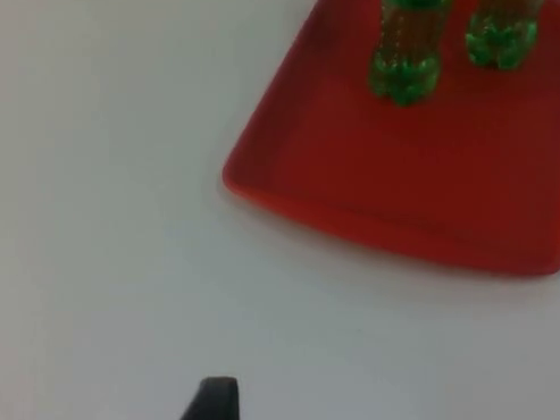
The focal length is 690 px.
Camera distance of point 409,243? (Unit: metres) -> 0.485 m.
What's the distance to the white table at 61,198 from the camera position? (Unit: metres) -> I'd say 0.534 m.
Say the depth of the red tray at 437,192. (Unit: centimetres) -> Its depth is about 54.3 cm.
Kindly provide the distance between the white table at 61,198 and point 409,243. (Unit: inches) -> Looks like 10.4 in.
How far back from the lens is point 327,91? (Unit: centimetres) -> Point 327,91 sits about 62.2 cm away.
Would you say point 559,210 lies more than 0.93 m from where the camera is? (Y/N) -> N.
